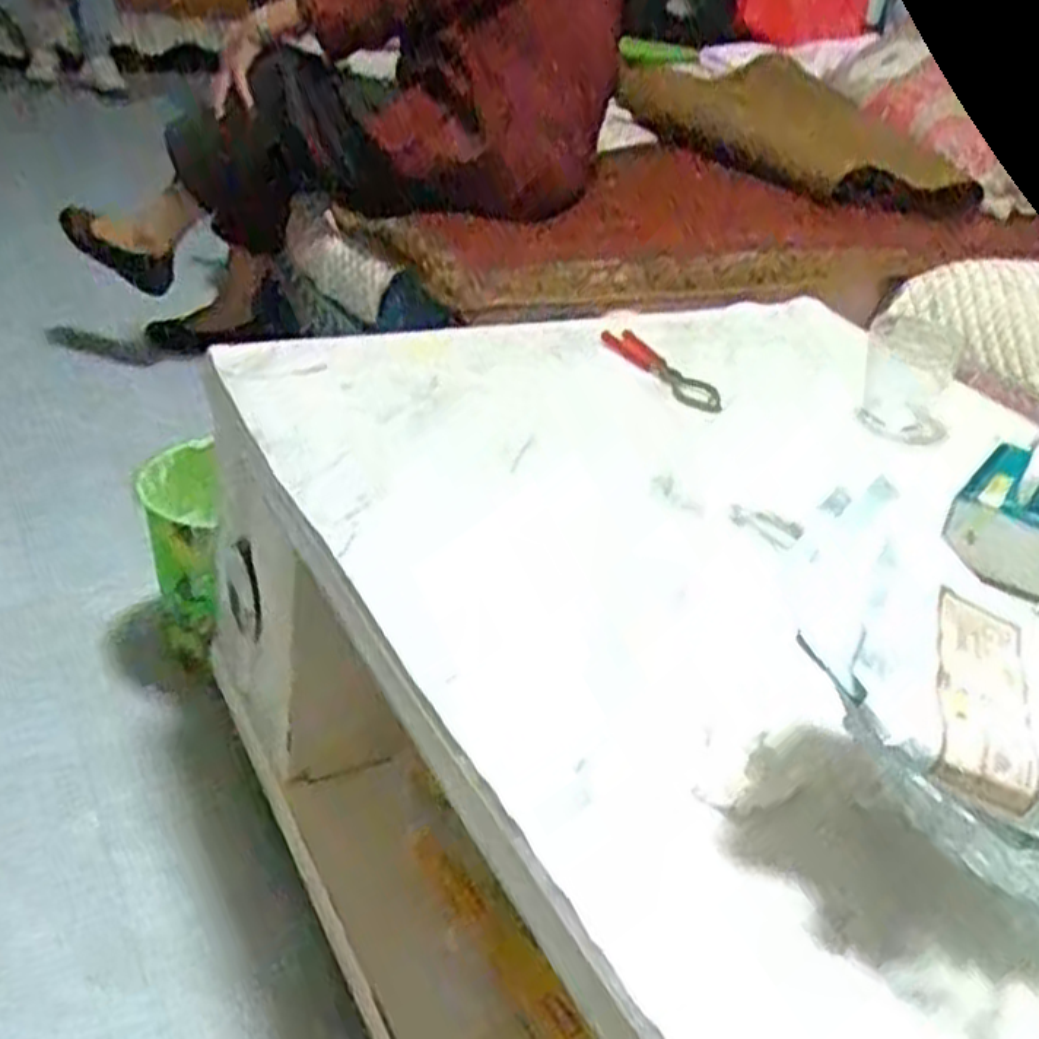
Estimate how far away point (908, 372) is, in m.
0.99
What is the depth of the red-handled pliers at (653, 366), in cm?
107.4
